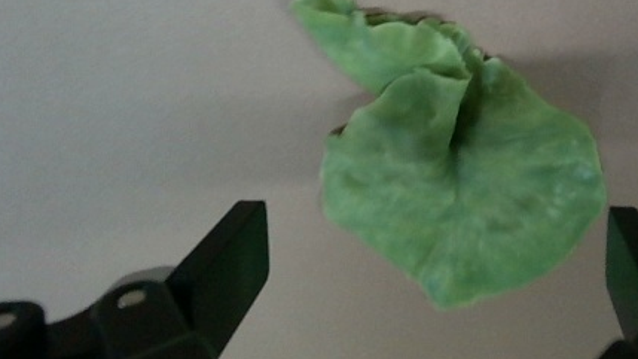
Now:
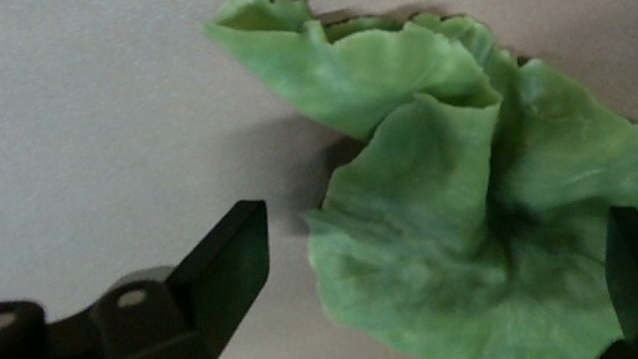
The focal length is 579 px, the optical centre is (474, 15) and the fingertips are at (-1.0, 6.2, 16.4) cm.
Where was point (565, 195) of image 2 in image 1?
[501, 148]
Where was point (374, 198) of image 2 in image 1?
[376, 132]
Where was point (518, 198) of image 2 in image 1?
[470, 145]
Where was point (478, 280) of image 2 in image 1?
[435, 199]
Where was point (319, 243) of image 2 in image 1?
[329, 163]
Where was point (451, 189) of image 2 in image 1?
[430, 130]
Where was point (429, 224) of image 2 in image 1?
[410, 153]
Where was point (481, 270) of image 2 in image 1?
[439, 191]
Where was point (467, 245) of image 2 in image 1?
[433, 171]
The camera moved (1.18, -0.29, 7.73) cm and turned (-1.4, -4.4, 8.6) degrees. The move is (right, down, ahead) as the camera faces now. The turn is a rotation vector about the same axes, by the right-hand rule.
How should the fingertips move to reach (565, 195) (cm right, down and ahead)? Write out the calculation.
In image 1: (501, 148)
Lens distortion: small
Without the rotation = (501, 148) rotated by (1.4, 4.4, -8.6) degrees = (564, 125)
Shift in y = 125 - 195 = -70 px
Pixels from centre = 125 - 15 = 110 px
Depth = (focal length × move down - pixels from centre × move ahead) / shift = (579 × (-0.29) - 110 × 7.73) / (-70) = (-167.91 - 850.3) / (-70) = -1018.21 / (-70) = 14.5 cm
Right of the camera = (x - centre x) × depth / focal length = (565 - 474) × 14.5 / 579 = 2.3 cm
Down from the camera = (y - centre y) × depth / focal length = (195 - 15) × 14.5 / 579 = 4.5 cm
From the fingertips = (right, down, depth) - fingertips = (2.3, 4.5, 14.5) - (-1.0, 6.2, 16.4) = (3.3, -1.7, -1.9) cm
Between the fingers? maybe
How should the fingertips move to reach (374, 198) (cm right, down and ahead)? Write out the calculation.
In image 1: (376, 132)
Lens distortion: small
Without the rotation = (376, 132) rotated by (1.4, 4.4, -8.6) degrees = (439, 126)
Shift in y = 126 - 198 = -72 px
Pixels from centre = 126 - 15 = 111 px
Depth = (focal length × move down - pixels from centre × move ahead) / shift = (579 × (-0.29) - 111 × 7.73) / (-72) = (-167.91 - 858.03) / (-72) = -1025.94 / (-72) = 14.2 cm
Right of the camera = (x - centre x) × depth / focal length = (374 - 474) × 14.2 / 579 = -2.5 cm
Down from the camera = (y - centre y) × depth / focal length = (198 - 15) × 14.2 / 579 = 4.5 cm
From the fingertips = (right, down, depth) - fingertips = (-2.5, 4.5, 14.2) - (-1.0, 6.2, 16.4) = (-1.5, -1.7, -2.2) cm
Between the fingers? no
